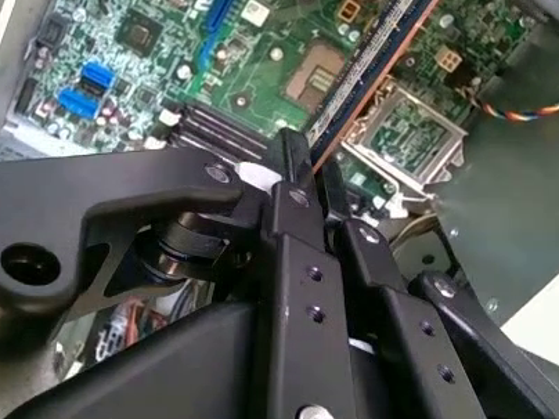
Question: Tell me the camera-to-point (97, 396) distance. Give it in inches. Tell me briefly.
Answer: I'd say 2.4 in.

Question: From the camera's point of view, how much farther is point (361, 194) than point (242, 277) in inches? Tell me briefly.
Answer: 10.6 in more distance.

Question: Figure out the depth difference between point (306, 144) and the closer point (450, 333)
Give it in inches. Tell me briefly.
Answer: I'd say 1.6 in.

